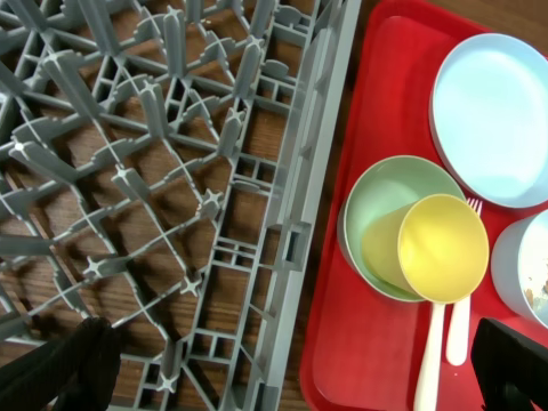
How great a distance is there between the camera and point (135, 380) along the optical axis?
0.905ft

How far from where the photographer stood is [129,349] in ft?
0.920

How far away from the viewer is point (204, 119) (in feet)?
0.982

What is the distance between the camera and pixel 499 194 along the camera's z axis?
371 mm

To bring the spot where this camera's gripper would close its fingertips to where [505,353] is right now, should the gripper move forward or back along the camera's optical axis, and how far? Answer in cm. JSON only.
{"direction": "back", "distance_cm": 1.7}

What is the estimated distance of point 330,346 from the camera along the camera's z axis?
1.043ft

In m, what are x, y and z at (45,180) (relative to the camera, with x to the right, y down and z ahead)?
(-0.171, -0.018, 0.286)

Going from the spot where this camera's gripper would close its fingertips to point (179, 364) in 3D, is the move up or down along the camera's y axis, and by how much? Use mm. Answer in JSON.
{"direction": "down", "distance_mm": 80}

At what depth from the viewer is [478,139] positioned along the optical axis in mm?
375

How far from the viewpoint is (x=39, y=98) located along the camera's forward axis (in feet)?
0.918

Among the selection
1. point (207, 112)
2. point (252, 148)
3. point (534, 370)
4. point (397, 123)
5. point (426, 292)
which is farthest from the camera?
point (397, 123)

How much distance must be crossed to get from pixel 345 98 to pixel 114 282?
0.828 ft

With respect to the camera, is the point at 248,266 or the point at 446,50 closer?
the point at 248,266

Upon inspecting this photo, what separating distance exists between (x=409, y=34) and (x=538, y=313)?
12.44 inches

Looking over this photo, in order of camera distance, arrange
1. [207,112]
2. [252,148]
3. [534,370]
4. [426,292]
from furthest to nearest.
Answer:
[252,148]
[207,112]
[426,292]
[534,370]

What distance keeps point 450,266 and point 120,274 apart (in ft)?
0.841

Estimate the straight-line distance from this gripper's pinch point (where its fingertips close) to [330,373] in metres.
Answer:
0.251

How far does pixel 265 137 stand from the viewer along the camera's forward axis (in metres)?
0.327

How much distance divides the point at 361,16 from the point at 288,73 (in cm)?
10.5

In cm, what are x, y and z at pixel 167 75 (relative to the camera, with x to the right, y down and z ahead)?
(-8.4, -10.3, 30.0)

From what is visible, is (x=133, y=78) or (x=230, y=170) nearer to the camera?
(x=133, y=78)

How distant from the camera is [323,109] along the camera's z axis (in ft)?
0.786

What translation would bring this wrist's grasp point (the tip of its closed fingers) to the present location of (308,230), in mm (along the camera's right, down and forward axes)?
(17, -19, 133)

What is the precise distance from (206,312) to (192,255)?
0.047m

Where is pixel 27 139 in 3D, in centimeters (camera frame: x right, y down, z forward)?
(-17.0, -4.5, 26.5)

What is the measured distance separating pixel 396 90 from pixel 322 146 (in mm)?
177

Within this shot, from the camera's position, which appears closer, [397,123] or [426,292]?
[426,292]
